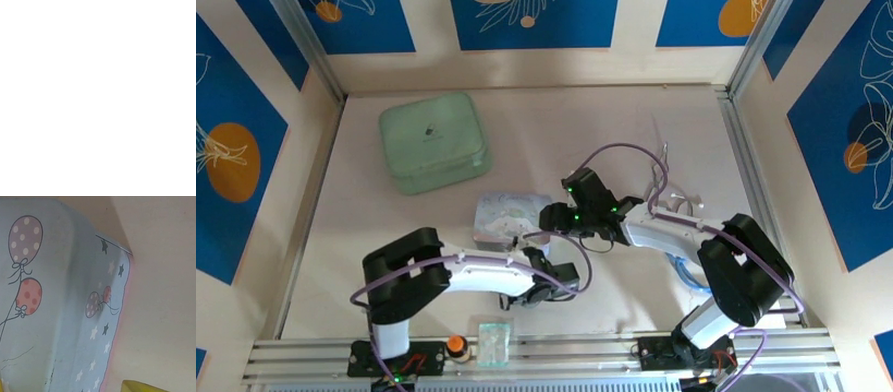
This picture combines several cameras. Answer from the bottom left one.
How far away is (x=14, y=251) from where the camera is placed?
0.082 metres

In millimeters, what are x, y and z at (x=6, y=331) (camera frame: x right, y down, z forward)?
(-33, 13, 83)

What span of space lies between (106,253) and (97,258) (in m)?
0.010

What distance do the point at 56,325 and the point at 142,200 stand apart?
9.7cm

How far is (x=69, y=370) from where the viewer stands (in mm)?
90

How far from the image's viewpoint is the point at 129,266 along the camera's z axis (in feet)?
0.453

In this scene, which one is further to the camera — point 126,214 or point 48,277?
point 126,214

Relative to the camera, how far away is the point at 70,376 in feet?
0.301

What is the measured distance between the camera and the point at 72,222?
0.074 metres

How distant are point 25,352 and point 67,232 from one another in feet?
0.139

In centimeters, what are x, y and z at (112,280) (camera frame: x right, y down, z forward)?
(0.6, -0.6, 11.6)

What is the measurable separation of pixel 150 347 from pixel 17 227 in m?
0.096

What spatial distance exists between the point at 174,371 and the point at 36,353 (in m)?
0.084

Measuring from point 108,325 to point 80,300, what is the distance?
0.143 ft

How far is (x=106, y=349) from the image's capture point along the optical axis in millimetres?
132

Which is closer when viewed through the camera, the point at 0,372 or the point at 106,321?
the point at 0,372

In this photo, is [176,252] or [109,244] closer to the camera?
[109,244]

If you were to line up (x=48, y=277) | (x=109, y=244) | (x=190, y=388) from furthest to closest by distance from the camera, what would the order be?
1. (x=190, y=388)
2. (x=109, y=244)
3. (x=48, y=277)

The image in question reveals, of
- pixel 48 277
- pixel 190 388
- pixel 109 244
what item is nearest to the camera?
pixel 48 277

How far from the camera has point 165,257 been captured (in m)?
0.136

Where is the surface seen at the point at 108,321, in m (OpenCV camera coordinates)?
(0.005, 0.014, 0.124)

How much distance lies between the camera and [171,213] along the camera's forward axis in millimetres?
135

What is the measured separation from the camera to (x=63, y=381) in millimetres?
87
